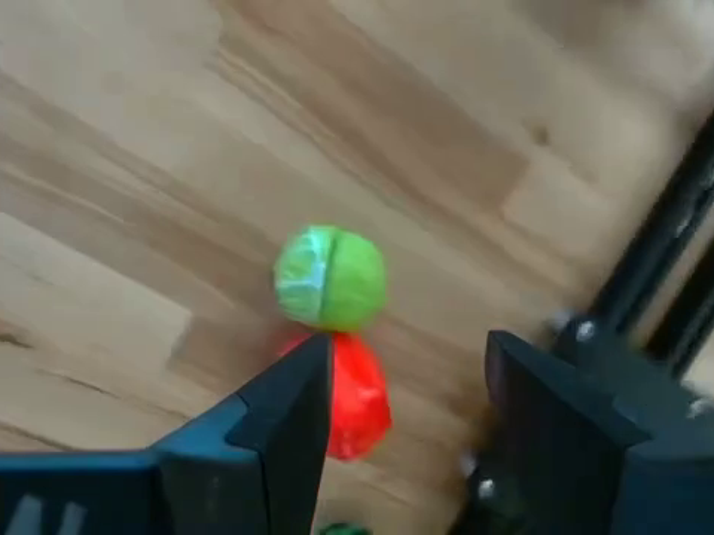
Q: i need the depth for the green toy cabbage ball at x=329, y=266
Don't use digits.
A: Twenty-two centimetres
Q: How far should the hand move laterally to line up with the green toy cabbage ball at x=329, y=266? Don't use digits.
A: Three centimetres left
